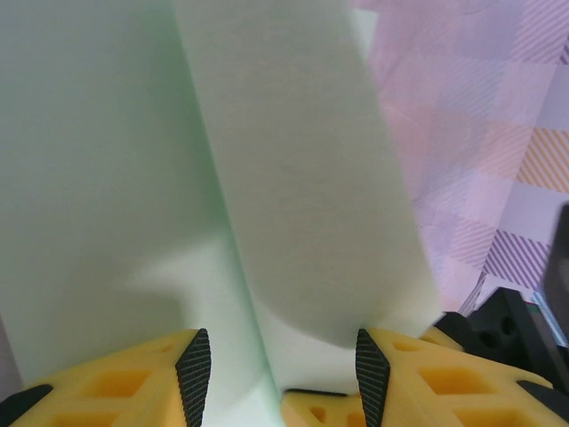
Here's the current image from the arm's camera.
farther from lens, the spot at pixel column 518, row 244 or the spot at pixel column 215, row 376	The spot at pixel column 518, row 244
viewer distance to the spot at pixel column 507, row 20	220mm
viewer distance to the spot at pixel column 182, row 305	94mm
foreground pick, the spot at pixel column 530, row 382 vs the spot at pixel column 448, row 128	The spot at pixel column 530, row 382
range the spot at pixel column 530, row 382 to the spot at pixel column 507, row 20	242mm
